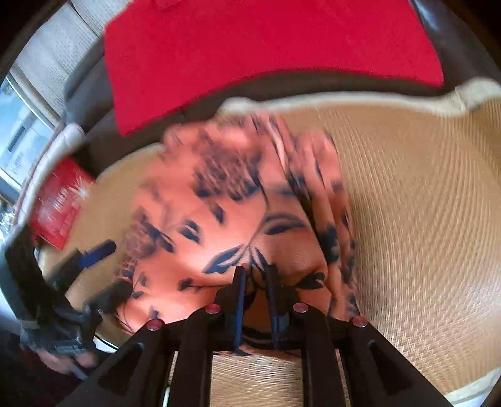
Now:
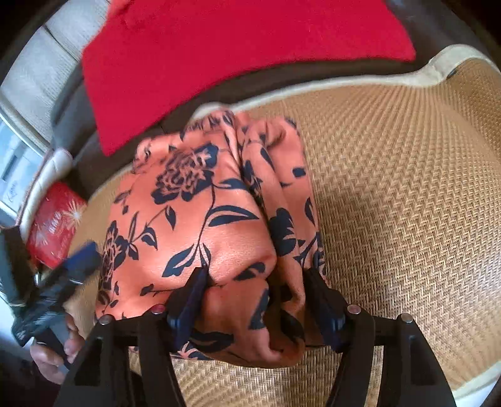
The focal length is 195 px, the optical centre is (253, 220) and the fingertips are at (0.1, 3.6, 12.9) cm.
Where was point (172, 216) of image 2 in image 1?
[219, 213]
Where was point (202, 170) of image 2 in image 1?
[247, 169]
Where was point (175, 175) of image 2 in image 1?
[215, 169]
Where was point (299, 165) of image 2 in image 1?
[337, 179]
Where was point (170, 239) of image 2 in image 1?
[214, 235]
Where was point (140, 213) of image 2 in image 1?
[175, 203]
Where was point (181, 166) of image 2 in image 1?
[223, 162]
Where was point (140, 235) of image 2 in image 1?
[176, 226]
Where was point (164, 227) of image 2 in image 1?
[207, 223]
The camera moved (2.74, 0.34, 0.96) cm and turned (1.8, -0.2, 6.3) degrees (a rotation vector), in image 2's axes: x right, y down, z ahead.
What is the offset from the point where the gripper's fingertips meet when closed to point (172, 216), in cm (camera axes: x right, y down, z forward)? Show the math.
Match in image 1: (219, 213)
Lens distortion: too large to triangulate
Depth ≈ 12.0 cm
Right of the camera ≈ -5.3 cm
Down from the camera ≈ -0.3 cm
From the fingertips = (right, down, depth) - fingertips = (-5.3, -0.3, 12.0) - (0.1, 3.6, 12.9) = (-5.4, -3.9, -0.9) cm
Between the fingers? no
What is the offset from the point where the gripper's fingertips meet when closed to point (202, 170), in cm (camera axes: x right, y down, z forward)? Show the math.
Match in image 1: (247, 169)
Lens distortion: small
Without the rotation = (247, 169) rotated by (-1.8, 0.2, -6.3) degrees = (243, 176)
Shift in x = 243 - 202 = 41 px
Pixels from centre = 243 - 253 = -10 px
Depth = (focal length * move right - pixels from centre * move ahead) / shift = (195 * 2.74 - (-10) * 0.96) / 41 = (534.3 - (-9.6)) / 41 = 543.9 / 41 = 13.3 cm
Right of the camera ≈ -3.7 cm
Down from the camera ≈ -3.6 cm
From the fingertips = (right, down, depth) - fingertips = (-3.7, -3.6, 13.3) - (0.1, 3.6, 12.9) = (-3.8, -7.2, 0.4) cm
Between the fingers? no
